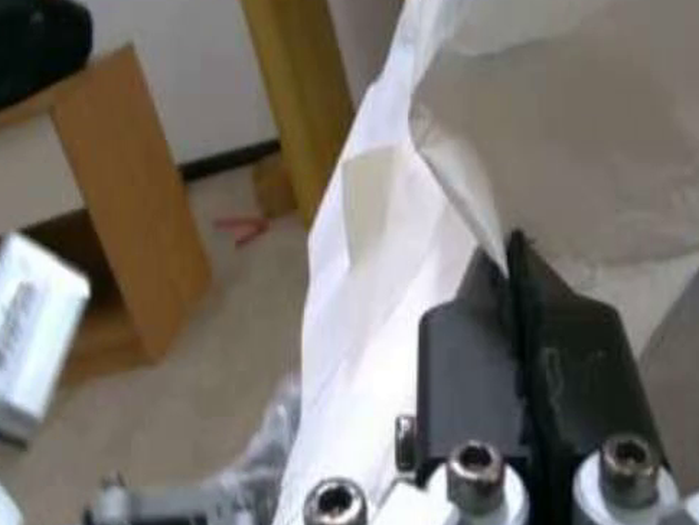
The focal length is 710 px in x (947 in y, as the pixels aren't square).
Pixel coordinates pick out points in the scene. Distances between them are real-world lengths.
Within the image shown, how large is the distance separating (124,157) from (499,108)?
145.4cm

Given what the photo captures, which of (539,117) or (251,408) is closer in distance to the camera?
(539,117)

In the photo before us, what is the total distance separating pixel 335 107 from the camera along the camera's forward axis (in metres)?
1.892

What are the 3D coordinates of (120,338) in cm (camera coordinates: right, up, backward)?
(-45.7, -11.7, -150.0)

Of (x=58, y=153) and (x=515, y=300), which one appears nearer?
(x=515, y=300)

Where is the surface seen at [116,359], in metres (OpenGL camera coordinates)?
(-0.471, -0.152, -1.515)

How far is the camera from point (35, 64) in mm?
1418

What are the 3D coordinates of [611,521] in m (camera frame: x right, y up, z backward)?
(0.033, -0.025, -0.085)

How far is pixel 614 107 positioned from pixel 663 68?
0.034 feet

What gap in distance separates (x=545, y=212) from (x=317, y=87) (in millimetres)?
1715

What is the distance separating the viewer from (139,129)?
1.557 meters

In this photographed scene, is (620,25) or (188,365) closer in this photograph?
(620,25)

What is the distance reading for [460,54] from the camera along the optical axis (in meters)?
0.125

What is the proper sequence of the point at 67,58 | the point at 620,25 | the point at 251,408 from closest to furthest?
the point at 620,25 < the point at 251,408 < the point at 67,58

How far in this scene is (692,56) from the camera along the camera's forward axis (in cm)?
12.5

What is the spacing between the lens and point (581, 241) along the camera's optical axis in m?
0.141

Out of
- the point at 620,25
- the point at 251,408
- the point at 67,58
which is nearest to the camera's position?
the point at 620,25

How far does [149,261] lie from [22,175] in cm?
25.8

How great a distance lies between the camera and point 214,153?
2291 millimetres

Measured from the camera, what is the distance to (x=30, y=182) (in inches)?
54.69

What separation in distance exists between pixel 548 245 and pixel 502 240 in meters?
0.011

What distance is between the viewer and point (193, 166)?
233.9 centimetres

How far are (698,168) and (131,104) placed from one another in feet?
4.986
